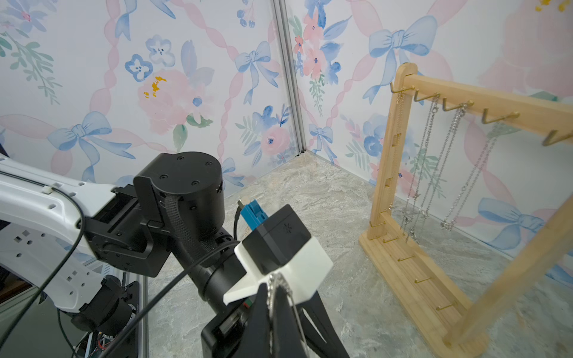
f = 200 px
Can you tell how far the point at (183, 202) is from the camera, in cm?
16.0 centimetres.
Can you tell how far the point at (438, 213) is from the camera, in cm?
51.7 centimetres.
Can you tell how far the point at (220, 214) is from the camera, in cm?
19.4 centimetres.
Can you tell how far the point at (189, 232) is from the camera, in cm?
18.0 centimetres.
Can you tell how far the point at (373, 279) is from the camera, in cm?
43.5 centimetres.
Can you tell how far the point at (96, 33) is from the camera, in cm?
49.0 centimetres.
